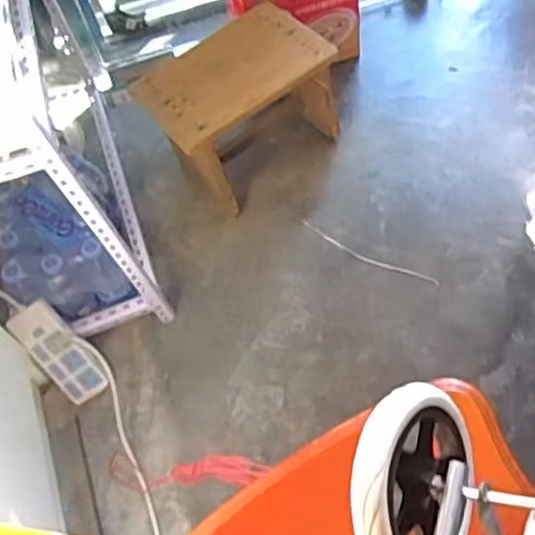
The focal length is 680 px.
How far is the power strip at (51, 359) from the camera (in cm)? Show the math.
Opposite edges: (16, 303), (103, 392)
Physical size ≈ 21.4 cm
Apparent size = √((103 - 16)² + (392 - 303)²) = 124 px
Depth = focal length · physical size / apparent size = 680 · 21.4 / 124 = 117.4 cm
